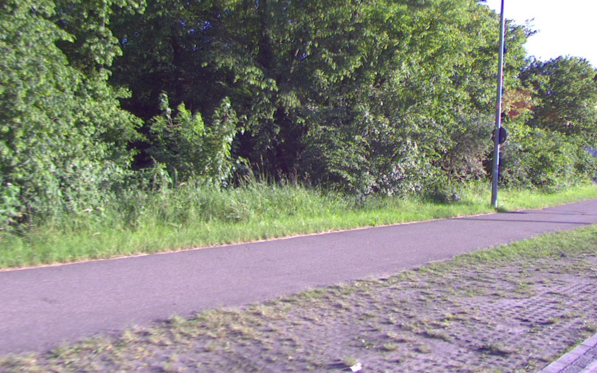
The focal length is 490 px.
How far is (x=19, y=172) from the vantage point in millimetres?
7530

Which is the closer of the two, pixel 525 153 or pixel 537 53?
pixel 525 153

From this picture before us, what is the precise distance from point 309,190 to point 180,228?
15.0 ft

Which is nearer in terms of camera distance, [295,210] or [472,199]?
[295,210]

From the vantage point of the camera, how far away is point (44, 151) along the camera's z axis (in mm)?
8125

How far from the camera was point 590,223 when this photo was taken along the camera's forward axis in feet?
45.8

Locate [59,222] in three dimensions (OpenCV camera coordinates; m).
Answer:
(-3.96, 0.57, 7.97)

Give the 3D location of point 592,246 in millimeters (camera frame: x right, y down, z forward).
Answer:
(5797, 1143, 10256)

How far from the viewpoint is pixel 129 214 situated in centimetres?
913

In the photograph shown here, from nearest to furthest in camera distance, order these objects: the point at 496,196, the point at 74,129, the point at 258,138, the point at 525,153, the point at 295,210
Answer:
the point at 74,129 < the point at 295,210 < the point at 258,138 < the point at 496,196 < the point at 525,153

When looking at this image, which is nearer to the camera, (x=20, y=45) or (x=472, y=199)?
(x=20, y=45)

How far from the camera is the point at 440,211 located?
14.4m

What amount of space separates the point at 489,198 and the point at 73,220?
14.7m

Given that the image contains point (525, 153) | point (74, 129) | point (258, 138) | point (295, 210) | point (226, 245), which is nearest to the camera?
point (226, 245)

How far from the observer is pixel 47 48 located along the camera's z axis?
341 inches

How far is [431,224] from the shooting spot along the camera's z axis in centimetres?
1239

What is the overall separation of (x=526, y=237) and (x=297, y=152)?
843cm

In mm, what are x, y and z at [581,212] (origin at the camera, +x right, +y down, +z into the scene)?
(9207, 813, 16867)

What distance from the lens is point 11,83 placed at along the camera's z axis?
7553 millimetres

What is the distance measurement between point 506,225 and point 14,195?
10.9 m

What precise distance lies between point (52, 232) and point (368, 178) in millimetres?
8246

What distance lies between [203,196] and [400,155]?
6231 mm

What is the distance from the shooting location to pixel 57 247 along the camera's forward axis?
6.99m
